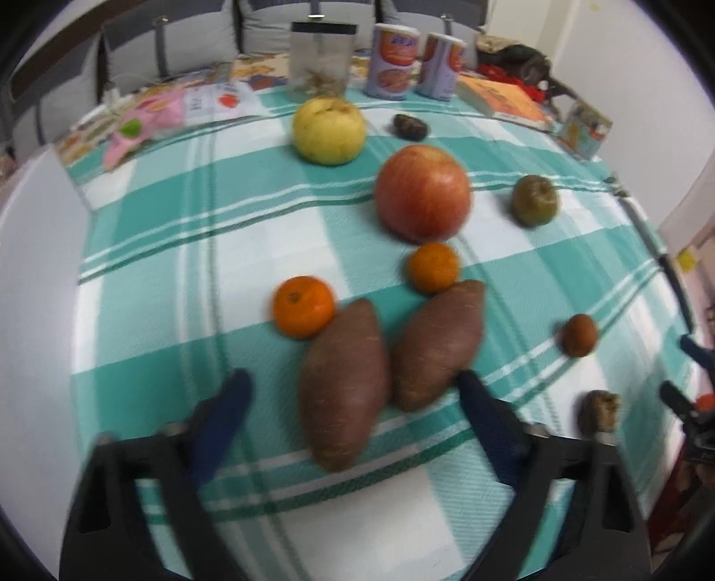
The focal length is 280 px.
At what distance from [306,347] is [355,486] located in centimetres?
7.7

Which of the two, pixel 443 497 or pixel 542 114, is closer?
pixel 443 497

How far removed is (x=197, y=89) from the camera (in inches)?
9.29

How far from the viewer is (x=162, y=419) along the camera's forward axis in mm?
112

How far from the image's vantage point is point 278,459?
0.114m

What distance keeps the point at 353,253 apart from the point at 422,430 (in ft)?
0.375

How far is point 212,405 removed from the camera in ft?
0.270

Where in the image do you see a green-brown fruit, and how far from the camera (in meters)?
[534,199], 0.187 meters

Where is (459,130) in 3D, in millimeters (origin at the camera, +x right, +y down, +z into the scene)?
(140, -220, 300)

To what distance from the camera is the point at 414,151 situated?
0.153 m

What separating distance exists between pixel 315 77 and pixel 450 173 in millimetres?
265

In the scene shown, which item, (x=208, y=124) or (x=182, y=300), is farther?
(x=208, y=124)

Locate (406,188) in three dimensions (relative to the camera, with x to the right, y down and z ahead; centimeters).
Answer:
(3.0, -6.3, 15.1)

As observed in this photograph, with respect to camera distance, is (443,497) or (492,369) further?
(492,369)

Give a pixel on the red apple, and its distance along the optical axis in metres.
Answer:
(422,192), 0.148 metres

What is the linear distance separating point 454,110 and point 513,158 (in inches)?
5.25

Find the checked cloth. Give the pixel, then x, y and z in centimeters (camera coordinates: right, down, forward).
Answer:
(151, 321), at (-12.6, 1.6, 13.8)

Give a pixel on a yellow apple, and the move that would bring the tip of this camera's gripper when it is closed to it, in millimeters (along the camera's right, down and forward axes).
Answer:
(328,130), offset (-20, -165, 59)

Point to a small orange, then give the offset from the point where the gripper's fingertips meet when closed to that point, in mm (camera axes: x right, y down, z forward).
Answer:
[304,305], offset (-24, -30, 1)

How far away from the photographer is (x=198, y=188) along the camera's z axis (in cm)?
19.8

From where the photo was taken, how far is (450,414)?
13.2cm

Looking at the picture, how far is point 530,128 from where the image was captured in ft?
1.233
